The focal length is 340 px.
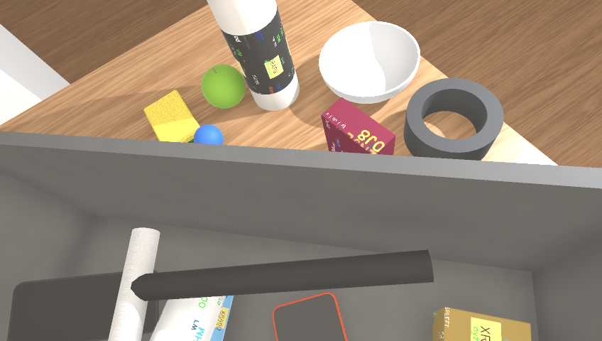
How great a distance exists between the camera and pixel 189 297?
0.305 metres

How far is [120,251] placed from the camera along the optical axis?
0.474 metres

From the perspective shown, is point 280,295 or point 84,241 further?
point 84,241

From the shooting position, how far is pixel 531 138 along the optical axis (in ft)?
4.122

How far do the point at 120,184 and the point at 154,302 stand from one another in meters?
0.157

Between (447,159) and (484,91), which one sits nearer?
(447,159)

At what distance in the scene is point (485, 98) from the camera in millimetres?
425

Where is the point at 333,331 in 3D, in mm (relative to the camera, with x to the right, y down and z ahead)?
(35, 175, 373)

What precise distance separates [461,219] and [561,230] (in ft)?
0.225

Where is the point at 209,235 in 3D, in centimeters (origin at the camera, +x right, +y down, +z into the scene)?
(-12.3, 8.7, 46.0)

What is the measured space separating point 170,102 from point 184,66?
0.345 ft

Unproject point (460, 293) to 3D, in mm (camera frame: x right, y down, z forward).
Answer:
(174, 134, 374)

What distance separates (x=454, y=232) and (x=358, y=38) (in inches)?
13.90

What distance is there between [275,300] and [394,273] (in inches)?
7.58

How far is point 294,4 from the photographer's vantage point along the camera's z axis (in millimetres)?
641

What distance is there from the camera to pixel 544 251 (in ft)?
0.994

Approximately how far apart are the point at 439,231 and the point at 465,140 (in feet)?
0.499

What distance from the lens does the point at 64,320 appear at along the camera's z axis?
0.381m

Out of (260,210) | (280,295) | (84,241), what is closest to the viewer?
(260,210)

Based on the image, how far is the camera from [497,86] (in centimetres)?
138.0

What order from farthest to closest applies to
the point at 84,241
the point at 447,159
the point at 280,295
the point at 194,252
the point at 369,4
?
the point at 369,4 > the point at 84,241 > the point at 194,252 > the point at 280,295 > the point at 447,159

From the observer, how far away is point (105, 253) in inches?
18.74
